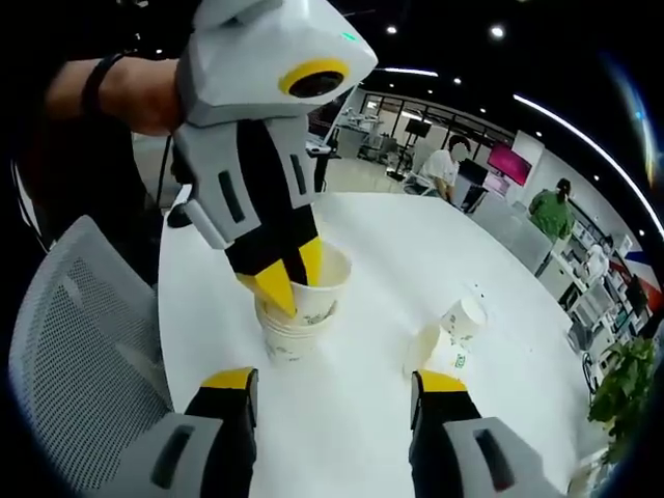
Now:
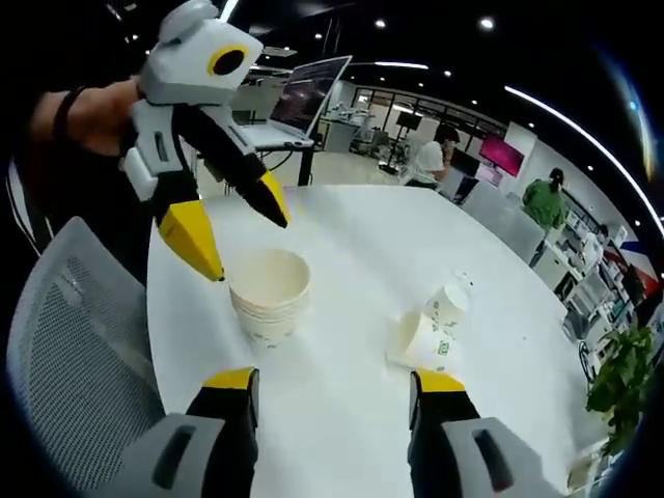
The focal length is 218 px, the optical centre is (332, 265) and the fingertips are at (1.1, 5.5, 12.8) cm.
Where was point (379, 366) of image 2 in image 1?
[395, 378]
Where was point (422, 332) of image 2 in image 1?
[441, 346]
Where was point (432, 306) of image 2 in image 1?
[448, 320]
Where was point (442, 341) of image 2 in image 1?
[459, 355]
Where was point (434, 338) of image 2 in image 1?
[452, 352]
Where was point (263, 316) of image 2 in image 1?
[288, 331]
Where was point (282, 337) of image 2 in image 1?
[305, 351]
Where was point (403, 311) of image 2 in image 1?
[420, 324]
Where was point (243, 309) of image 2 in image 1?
[267, 323]
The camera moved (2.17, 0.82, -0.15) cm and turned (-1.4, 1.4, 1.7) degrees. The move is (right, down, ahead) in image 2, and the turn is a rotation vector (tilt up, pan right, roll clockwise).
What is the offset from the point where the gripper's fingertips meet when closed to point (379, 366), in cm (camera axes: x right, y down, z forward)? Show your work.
In image 1: (395, 378)
Lens distortion: too large to triangulate
Depth by eye ≈ 25.2 cm
Right of the camera ≈ 5.9 cm
Down from the camera ≈ 12.8 cm
Offset = (right, down, depth) - fingertips = (5.9, 12.8, 25.2) - (1.1, 5.5, 12.8) = (4.8, 7.3, 12.4) cm
Would closing now pinch that exact spot? no
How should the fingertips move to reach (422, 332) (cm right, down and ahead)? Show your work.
In image 1: (441, 346)
Lens distortion: too large to triangulate
Depth by eye ≈ 22.3 cm
Right of the camera ≈ 10.1 cm
Down from the camera ≈ 7.5 cm
Offset = (right, down, depth) - fingertips = (10.1, 7.5, 22.3) - (1.1, 5.5, 12.8) = (9.0, 2.0, 9.5) cm
Would closing now pinch that exact spot? no
